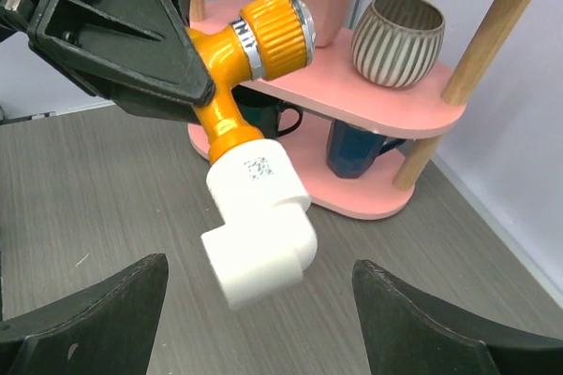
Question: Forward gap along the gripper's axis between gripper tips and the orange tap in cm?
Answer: 9.0

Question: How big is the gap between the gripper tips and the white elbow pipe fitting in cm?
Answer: 1.2

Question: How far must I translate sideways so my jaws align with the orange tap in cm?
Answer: right by 0.4

